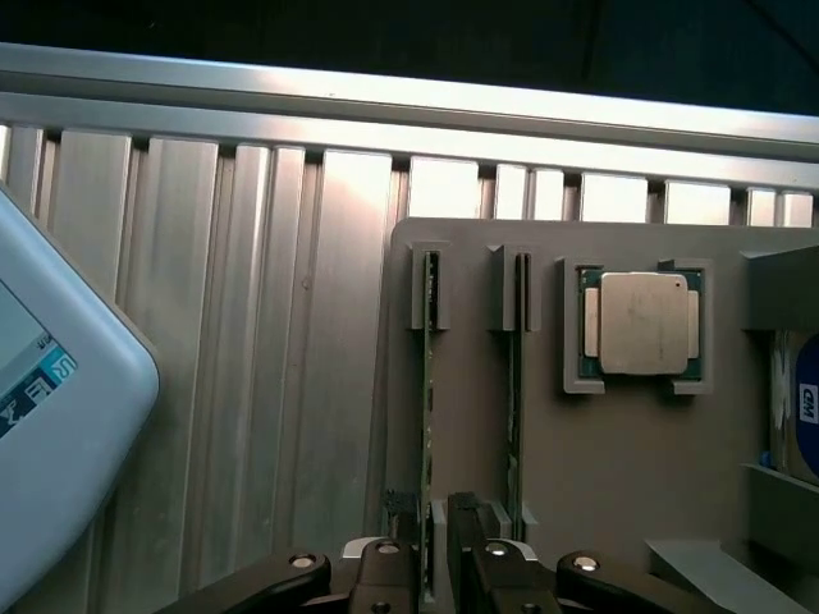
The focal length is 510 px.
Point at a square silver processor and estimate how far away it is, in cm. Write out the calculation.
Position in the image: (644, 306)
Edge pixels: (644, 273), (644, 374)
Span in pixels = 374 - 273 = 101 px
True span ~ 4.3 cm
Distance = focal length * true span / span in pixels = 510 * 4.3 / 101 = 21.7 cm
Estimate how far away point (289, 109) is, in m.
0.23
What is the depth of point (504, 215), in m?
0.23
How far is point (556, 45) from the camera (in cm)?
113.9
